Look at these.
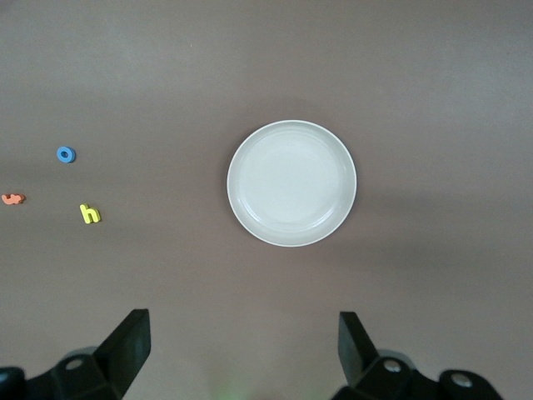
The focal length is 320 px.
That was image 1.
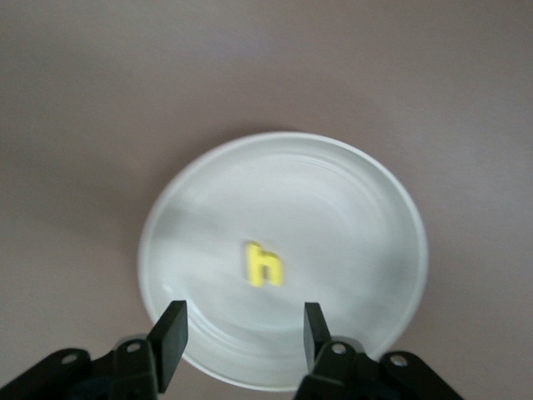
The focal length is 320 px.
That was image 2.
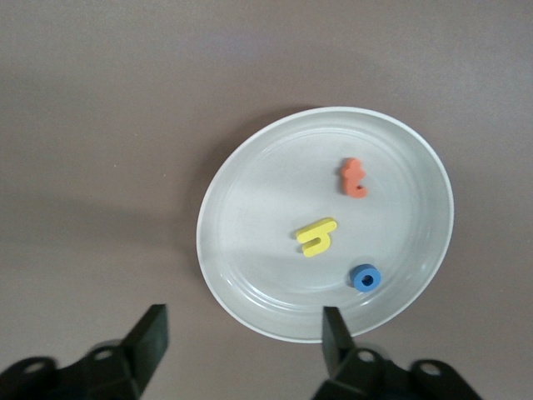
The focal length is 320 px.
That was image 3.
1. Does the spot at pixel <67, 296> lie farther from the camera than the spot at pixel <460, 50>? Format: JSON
{"estimate": true}
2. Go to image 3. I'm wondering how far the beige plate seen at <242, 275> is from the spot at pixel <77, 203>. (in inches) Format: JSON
{"estimate_in": 5.5}
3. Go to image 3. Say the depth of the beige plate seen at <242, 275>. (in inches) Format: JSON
{"estimate_in": 10.6}
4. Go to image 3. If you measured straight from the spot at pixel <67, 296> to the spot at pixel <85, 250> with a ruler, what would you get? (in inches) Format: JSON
{"estimate_in": 1.9}
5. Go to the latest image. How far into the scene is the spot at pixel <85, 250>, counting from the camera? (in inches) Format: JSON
{"estimate_in": 10.1}
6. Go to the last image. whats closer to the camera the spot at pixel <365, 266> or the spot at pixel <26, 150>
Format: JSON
{"estimate": "spot at pixel <26, 150>"}
